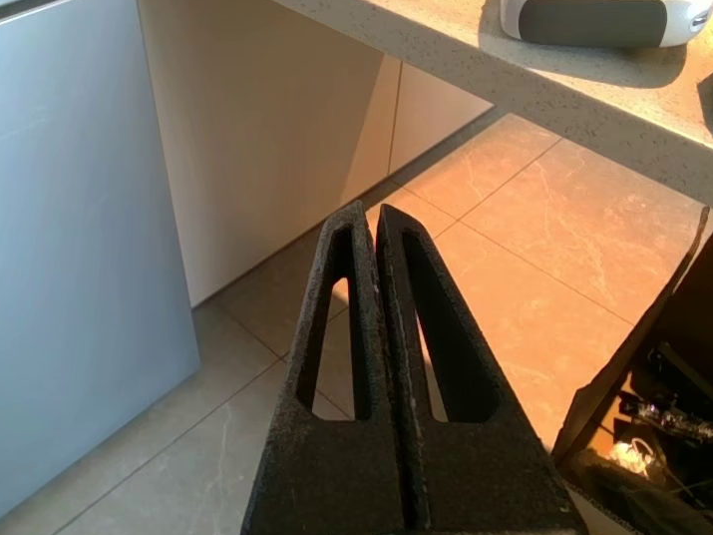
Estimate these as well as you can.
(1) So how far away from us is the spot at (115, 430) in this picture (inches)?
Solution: 44 in
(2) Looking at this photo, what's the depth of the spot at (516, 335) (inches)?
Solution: 53 in
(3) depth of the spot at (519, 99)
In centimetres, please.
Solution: 51 cm
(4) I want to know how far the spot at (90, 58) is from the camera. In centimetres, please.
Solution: 71 cm
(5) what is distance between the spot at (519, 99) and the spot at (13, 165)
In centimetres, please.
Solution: 56 cm
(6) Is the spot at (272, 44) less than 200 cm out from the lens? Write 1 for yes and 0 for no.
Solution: 1
